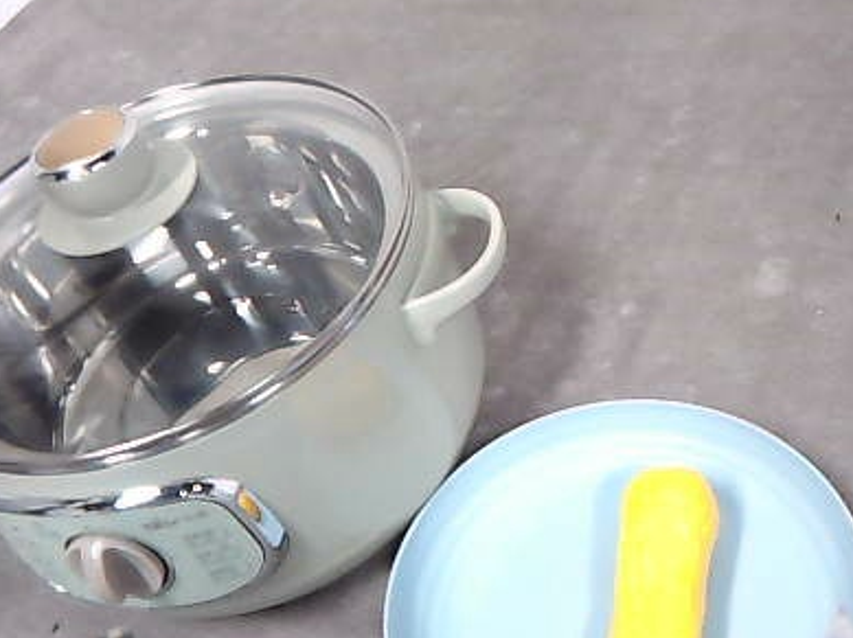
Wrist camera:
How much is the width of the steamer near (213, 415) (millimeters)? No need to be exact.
For the steamer near (213, 415), the width is 237 mm.
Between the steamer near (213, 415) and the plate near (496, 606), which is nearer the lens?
Comparing the plate near (496, 606) with the steamer near (213, 415), the nearer to the camera is the steamer.
